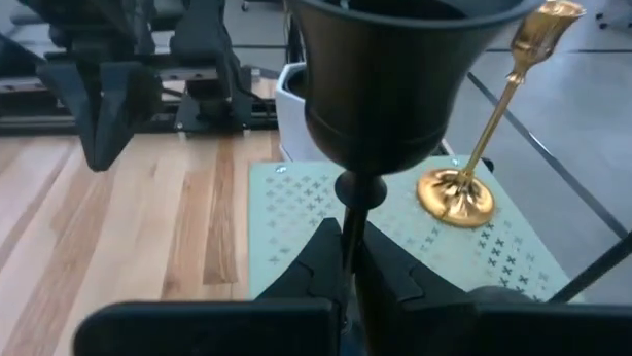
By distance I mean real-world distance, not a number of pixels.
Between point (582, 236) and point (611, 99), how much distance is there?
160.4 centimetres

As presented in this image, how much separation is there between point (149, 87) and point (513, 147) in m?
2.115

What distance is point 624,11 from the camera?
12.346 ft

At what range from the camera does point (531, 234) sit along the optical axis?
0.875ft

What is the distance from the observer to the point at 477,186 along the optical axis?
0.288 meters

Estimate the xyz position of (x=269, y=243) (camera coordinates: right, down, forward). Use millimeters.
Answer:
(-34, 47, 243)

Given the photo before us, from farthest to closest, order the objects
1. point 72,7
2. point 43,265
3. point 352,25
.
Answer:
1. point 43,265
2. point 72,7
3. point 352,25

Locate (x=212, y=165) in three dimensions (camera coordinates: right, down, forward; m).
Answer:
(-0.159, -0.020, 0.517)

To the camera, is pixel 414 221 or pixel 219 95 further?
pixel 219 95

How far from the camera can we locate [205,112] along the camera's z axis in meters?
0.567

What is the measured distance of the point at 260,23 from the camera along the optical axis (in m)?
3.380

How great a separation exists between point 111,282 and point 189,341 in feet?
1.342

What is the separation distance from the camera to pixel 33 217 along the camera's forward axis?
1.390ft

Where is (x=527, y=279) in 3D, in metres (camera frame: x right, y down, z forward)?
(0.152, 0.073, 0.238)

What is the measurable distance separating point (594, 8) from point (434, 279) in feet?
17.696

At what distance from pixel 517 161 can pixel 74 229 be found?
6.682 feet

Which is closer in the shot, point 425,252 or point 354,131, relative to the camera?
point 354,131

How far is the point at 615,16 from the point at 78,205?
17.101 feet

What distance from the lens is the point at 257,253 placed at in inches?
9.33

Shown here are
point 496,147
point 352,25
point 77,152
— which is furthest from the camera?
point 496,147

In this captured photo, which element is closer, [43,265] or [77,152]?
[43,265]

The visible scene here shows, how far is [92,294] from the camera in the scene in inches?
14.09

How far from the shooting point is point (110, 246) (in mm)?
402
